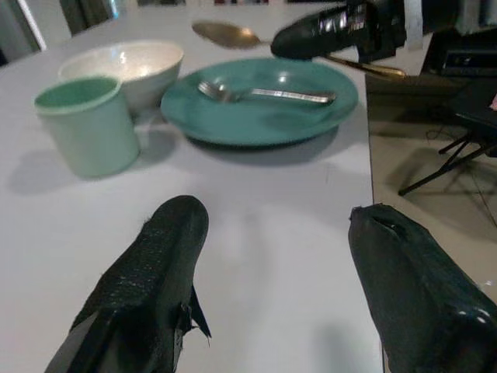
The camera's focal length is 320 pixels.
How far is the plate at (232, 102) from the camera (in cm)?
36.4
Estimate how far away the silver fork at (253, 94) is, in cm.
41.2
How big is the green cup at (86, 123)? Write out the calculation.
True span ≈ 10.5 cm
Endpoints: (73, 80), (102, 175)
Span in the image = sqrt((102 - 73)^2 + (175 - 80)^2) = 99 px
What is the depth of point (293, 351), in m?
0.182
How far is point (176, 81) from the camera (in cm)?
40.5
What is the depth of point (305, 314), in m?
0.199
